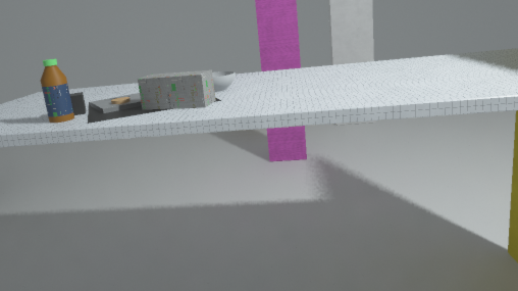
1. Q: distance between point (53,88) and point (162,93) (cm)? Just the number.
24.9
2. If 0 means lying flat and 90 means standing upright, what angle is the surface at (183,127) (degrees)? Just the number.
89
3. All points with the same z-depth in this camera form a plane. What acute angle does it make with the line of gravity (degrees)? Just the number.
18
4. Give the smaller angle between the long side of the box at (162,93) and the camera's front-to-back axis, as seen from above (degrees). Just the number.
75
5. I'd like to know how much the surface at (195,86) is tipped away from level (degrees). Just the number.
90
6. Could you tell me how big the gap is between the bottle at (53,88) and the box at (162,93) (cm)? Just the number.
16.5
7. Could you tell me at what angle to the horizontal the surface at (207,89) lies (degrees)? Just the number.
89
